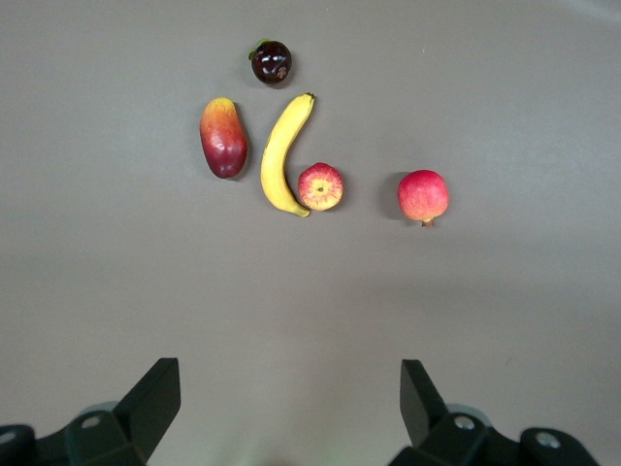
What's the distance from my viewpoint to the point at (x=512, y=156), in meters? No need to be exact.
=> 0.60 m, roughly.
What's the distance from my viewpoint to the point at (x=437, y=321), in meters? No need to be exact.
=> 0.65 m, roughly.
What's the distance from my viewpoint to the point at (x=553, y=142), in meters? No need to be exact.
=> 0.60 m, roughly.
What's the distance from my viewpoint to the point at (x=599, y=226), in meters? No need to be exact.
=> 0.62 m, roughly.
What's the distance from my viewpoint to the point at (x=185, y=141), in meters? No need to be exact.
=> 0.62 m, roughly.
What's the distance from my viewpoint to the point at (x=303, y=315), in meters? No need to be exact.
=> 0.66 m, roughly.
